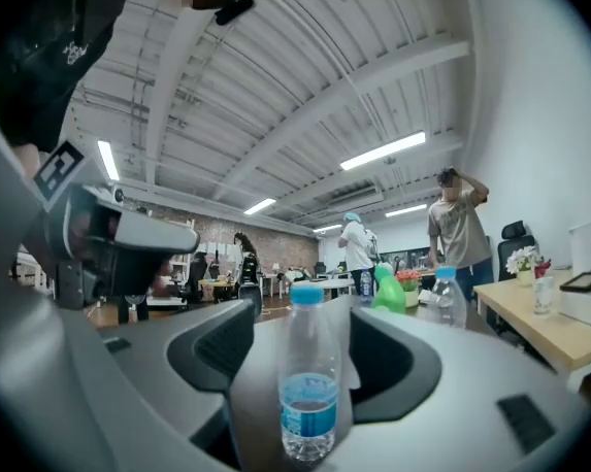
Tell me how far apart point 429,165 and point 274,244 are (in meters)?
5.28

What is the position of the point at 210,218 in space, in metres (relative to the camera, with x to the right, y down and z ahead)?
(-2.489, -0.486, 4.284)

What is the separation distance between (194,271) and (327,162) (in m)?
3.34

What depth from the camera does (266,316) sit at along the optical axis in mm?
3326

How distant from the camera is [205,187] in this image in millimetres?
3738

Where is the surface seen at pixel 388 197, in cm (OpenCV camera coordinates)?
(269.5, -111.6, 403.2)

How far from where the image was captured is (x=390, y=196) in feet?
13.09

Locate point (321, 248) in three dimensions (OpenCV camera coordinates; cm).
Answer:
(94.8, 48.1, 568.7)

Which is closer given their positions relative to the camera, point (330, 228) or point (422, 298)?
point (422, 298)

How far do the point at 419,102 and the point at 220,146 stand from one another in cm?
330.6

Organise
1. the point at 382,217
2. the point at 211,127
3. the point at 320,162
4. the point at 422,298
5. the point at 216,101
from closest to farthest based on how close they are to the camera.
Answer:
the point at 422,298, the point at 216,101, the point at 211,127, the point at 320,162, the point at 382,217

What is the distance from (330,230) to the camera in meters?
5.29

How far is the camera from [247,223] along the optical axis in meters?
4.95

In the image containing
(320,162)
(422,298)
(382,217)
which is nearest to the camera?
(422,298)

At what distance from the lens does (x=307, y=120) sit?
1.67 m

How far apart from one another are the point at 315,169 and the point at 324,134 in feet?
3.31

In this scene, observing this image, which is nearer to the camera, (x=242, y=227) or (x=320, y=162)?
(x=320, y=162)

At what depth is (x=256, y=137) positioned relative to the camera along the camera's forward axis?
2309mm

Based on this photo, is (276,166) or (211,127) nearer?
(211,127)

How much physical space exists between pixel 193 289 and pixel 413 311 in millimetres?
3212

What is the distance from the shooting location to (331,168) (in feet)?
10.36

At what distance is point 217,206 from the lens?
13.981 feet

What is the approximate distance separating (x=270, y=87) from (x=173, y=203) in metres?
3.66
